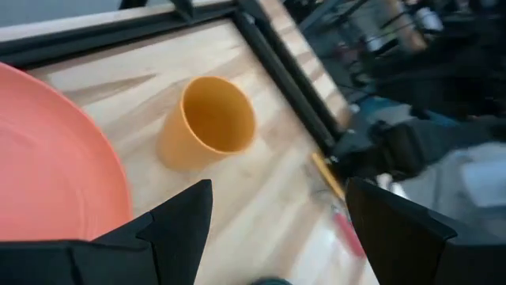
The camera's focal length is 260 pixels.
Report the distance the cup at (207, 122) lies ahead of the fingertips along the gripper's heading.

18.5 centimeters.

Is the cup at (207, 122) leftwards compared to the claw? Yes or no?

Yes.

